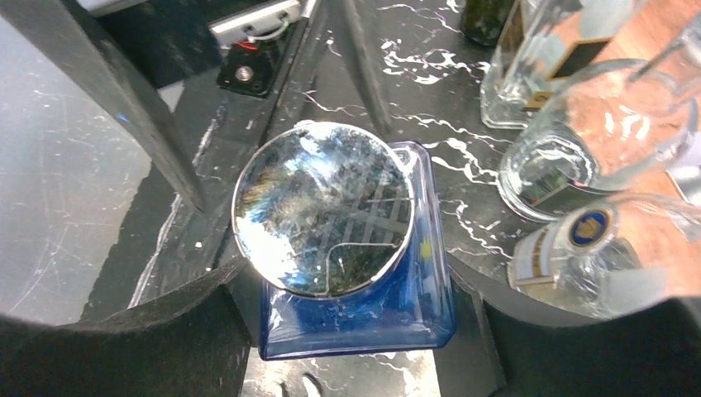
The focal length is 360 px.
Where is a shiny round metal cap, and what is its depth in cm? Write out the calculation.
Pixel: (322, 208)
Edge pixels: (241, 251), (403, 170)
Span in the image = sqrt((403 - 241)^2 + (251 - 170)^2) = 181 px
Physical span: about 4.9 cm
Distance = focal length * physical span / span in the image = 360 * 4.9 / 181 = 9.7 cm
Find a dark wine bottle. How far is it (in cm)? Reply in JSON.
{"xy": [483, 32], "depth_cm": 41.6}
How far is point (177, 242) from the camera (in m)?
0.394
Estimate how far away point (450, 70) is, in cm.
42.5
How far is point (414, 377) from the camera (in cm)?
33.6
